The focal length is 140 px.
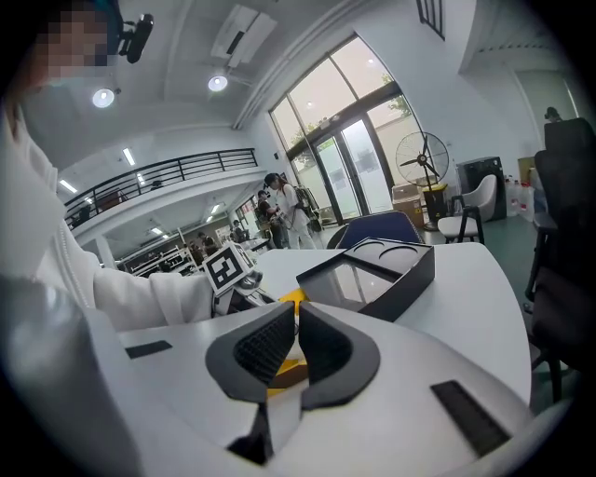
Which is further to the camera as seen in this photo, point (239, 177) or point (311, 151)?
point (239, 177)

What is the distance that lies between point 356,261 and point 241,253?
25.4 cm

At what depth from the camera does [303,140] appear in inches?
143.14

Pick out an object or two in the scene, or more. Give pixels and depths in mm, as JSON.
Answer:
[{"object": "black box", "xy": [378, 279], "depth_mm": 231}]

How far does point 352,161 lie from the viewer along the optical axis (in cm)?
307.8

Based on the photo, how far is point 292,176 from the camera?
4.240 metres

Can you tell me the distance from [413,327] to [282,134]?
5275 millimetres

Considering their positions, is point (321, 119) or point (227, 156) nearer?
point (321, 119)

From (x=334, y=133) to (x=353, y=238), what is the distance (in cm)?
349.0

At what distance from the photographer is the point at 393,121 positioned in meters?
2.091

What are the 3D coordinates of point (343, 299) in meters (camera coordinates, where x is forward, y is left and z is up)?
(0.225, -0.076, -0.115)

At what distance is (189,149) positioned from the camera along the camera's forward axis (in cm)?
336.9

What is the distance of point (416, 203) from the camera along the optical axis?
1.920 m

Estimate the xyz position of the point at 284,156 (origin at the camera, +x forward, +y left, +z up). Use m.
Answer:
(4.173, 0.472, 2.479)

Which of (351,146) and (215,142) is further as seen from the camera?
(215,142)

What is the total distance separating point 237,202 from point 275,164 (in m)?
2.513

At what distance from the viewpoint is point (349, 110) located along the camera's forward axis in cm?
248.4

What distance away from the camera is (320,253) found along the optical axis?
2.084ft
